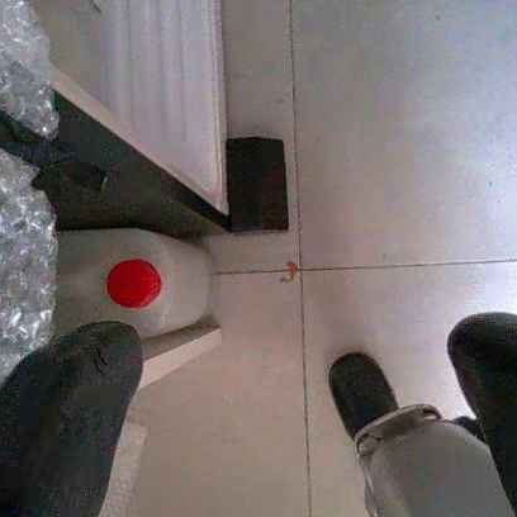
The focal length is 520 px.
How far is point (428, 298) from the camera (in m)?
0.65
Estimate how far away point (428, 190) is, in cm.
63.9
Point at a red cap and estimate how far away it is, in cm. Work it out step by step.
Position in the image: (132, 283)
Endpoints: (107, 283), (162, 283)
Size in the image = 162 - 107 = 55 px
Actual size ~ 4.9 cm
Distance = focal length * actual size / size in the image = 520 * 4.9 / 55 = 46.3 cm
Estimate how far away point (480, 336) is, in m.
0.09
